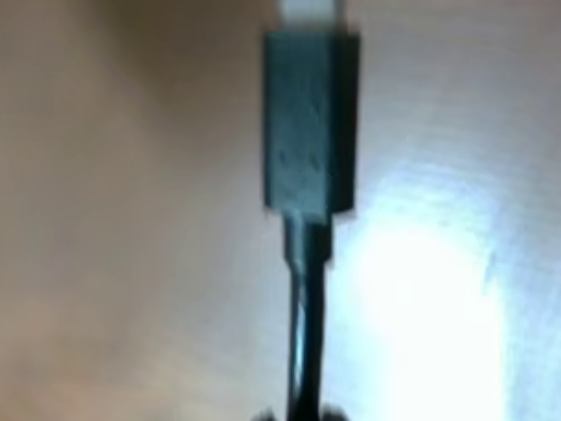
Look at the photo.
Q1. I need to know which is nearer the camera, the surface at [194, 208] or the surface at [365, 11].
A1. the surface at [365, 11]

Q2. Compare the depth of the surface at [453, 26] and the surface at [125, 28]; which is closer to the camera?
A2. the surface at [453, 26]

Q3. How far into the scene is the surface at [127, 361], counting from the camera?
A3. about 0.274m

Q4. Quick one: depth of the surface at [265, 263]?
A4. about 0.215m

